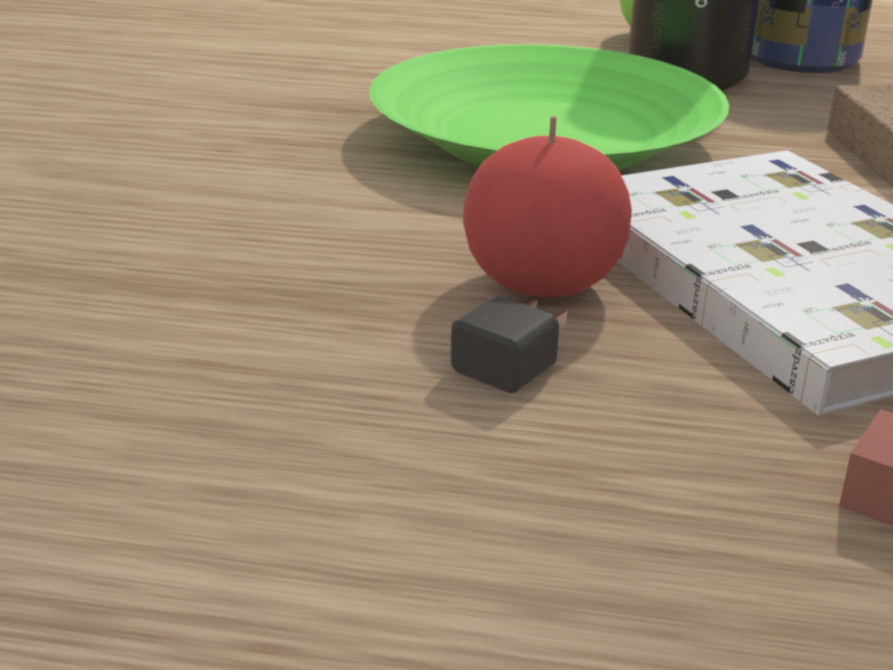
- Distance between the book at (775,269) and the charger at (505,342) please
Use cm. No need to be exact. Answer in a sentence.
- A straight line from the book at (775,269) to the charger at (505,342) would be 12cm long.
- Would you say the charger at (505,342) is behind the plate at (544,87), depth-wise, from the camera's view? Return a boolean.
- False
- please estimate depth for the book at (775,269)
Use cm. No need to be exact. Answer in a sentence.
- The book at (775,269) lies at roughly 45cm from the camera.
- Tell me the distance between the camera and pixel (324,184). Use cm. No need to be exact. Answer in a sentence.
- The distance from the camera to pixel (324,184) is 57cm.
- Out of pixel (743,231) and pixel (728,53), which is closer in? Answer in a sentence.
- Between pixel (728,53) and pixel (743,231), the nearer to the camera turns out to be pixel (743,231).
- Can you see whether pixel (690,308) or pixel (727,128) is farther from the camera? Answer in a sentence.
- Between pixel (690,308) and pixel (727,128), the more distant from the lens is pixel (727,128).
- Relative to the camera, is pixel (519,156) nearer than pixel (581,92)? Return a boolean.
- True
